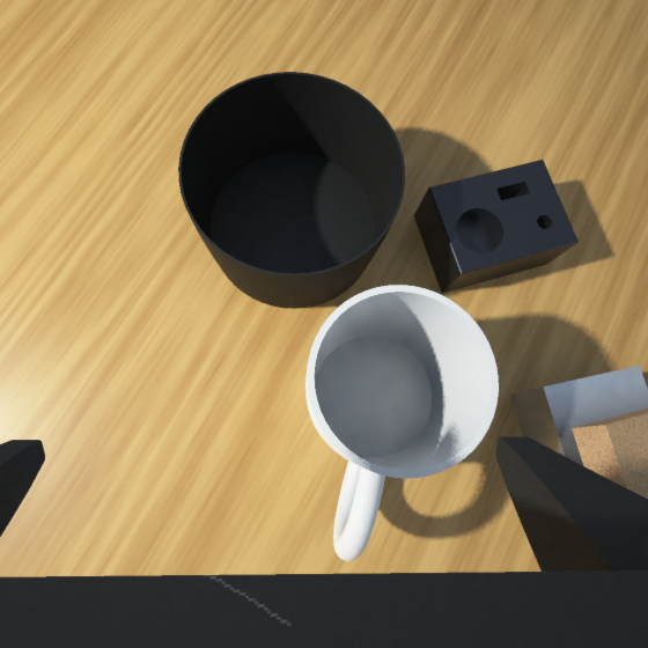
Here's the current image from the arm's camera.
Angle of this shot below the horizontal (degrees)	76
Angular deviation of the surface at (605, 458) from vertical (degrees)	14
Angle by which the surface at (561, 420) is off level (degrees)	1
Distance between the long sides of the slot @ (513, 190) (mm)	7
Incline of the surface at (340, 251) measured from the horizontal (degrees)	0
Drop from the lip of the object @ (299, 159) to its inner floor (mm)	59
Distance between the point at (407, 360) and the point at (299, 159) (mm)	130
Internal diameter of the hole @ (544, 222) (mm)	8
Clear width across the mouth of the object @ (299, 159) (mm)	96
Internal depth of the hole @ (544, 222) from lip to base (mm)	8
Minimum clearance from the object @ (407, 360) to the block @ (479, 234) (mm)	35
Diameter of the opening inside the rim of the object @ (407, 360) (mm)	66
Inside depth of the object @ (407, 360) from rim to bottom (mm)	73
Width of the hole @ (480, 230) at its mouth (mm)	24
